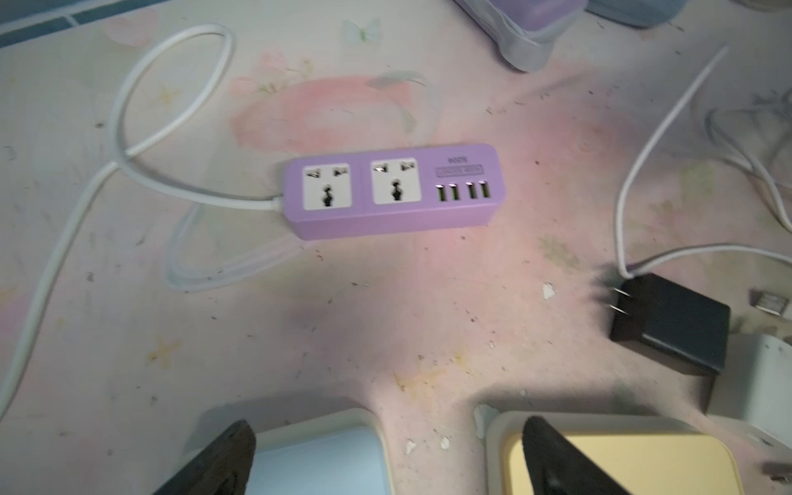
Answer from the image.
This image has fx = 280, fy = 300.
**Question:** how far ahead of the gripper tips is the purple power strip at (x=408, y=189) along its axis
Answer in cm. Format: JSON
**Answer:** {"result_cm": 13.4}

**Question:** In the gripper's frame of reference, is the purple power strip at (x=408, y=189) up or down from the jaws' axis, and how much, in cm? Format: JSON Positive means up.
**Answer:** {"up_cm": 4.4}

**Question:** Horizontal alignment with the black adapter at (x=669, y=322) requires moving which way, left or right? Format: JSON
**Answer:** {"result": "right"}

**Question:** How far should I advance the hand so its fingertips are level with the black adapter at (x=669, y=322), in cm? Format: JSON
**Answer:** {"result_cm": 8.0}

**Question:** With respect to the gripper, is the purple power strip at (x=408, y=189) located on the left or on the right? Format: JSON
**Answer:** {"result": "right"}

